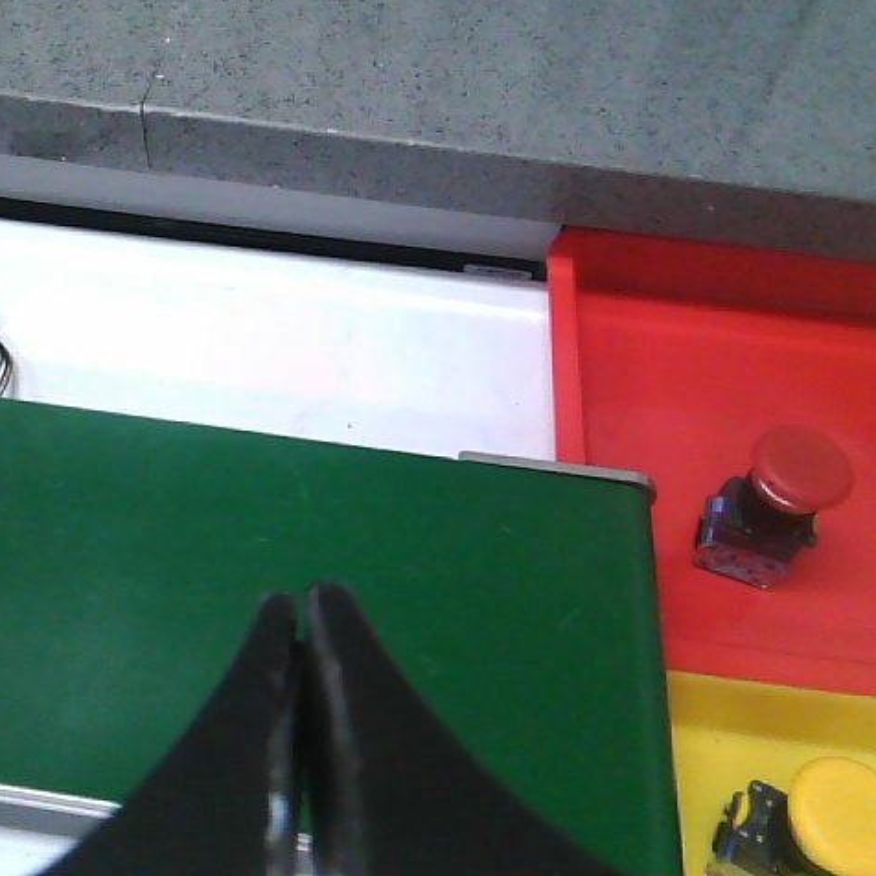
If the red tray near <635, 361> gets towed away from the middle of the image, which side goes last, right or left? Left.
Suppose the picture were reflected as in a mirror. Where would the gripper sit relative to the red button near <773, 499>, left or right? Right.
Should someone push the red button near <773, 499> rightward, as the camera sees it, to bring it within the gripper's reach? No.
